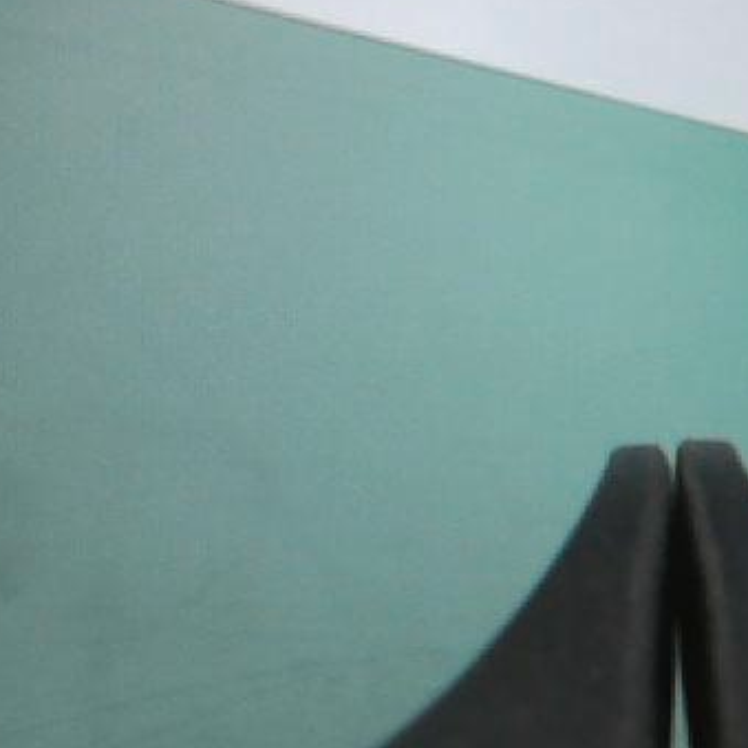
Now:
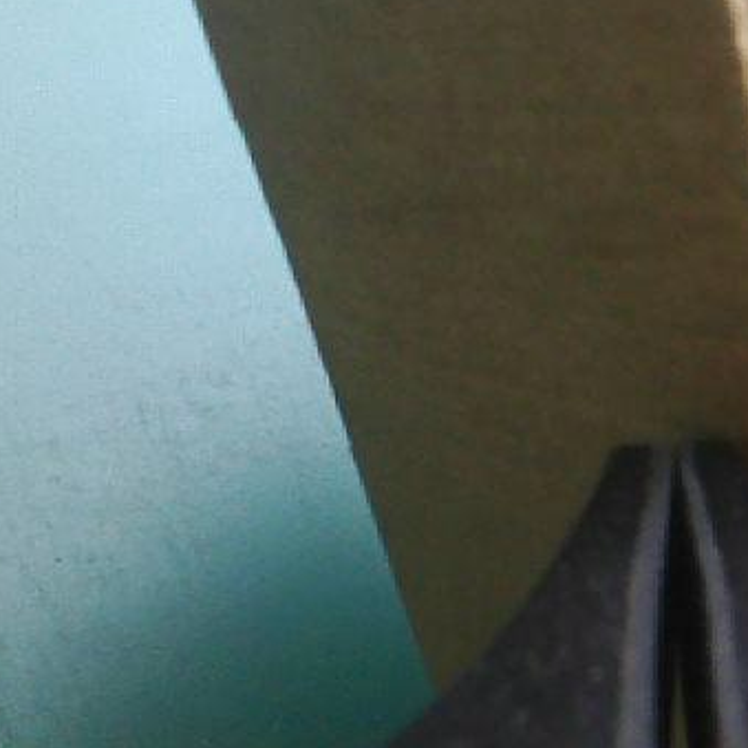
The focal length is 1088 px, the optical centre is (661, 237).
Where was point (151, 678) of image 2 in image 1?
out of view
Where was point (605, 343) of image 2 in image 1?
out of view
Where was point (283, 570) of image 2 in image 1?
out of view
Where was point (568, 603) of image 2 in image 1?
on the gripper
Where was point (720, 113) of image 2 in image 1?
out of view
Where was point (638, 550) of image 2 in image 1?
on the gripper
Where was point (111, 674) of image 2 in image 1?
out of view
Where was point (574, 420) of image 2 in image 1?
out of view
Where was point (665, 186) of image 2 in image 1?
out of view
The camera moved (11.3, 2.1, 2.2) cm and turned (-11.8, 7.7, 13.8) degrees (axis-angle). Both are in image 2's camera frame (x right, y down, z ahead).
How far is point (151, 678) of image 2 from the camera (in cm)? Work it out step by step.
Match in image 1: out of view, so can't triangulate
Estimated depth ≈ 37.5 cm
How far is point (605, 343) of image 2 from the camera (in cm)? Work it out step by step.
Match in image 1: out of view, so can't triangulate
Estimated depth ≈ 12.7 cm
